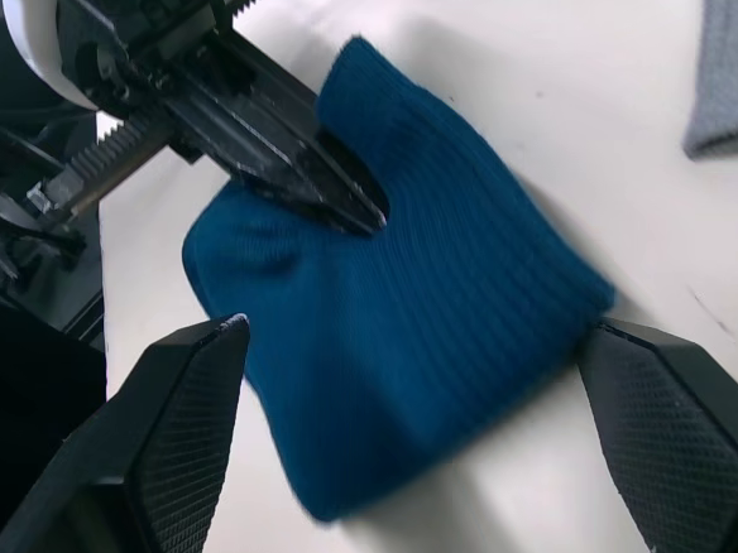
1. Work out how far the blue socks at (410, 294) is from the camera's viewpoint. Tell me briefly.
Looks like 4.5 in.
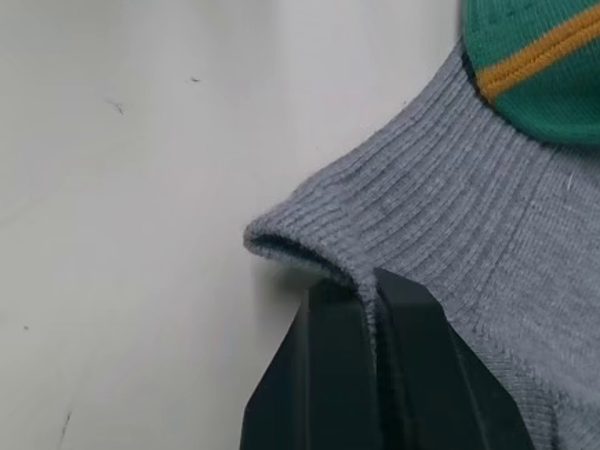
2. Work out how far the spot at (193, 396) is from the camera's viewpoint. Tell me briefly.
Looks like 3.7 in.
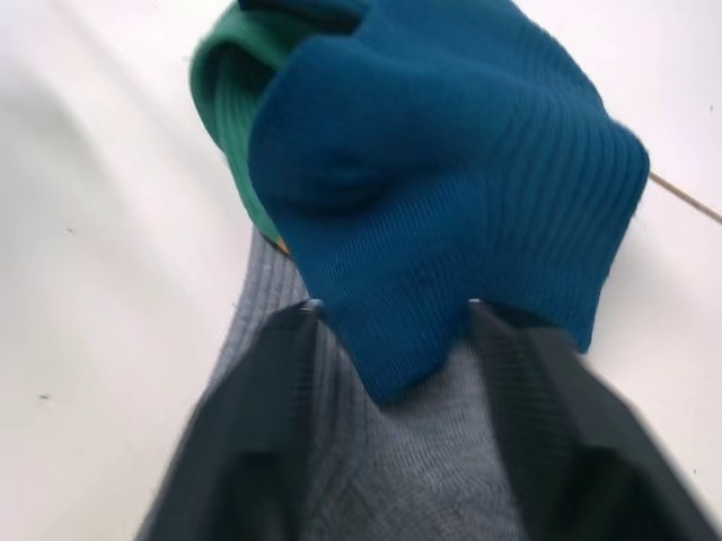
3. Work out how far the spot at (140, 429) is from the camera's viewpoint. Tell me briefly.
Looks like 4.0 in.
